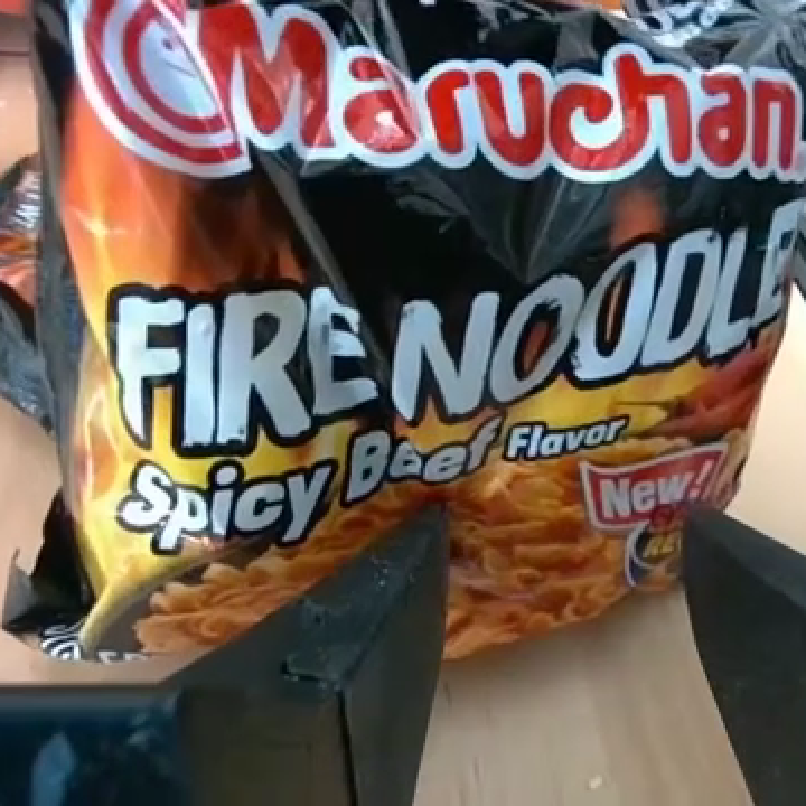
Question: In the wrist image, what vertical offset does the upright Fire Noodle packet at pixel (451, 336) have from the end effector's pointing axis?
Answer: Up 3 centimetres.

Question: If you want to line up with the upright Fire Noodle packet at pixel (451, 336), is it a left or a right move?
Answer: Left.

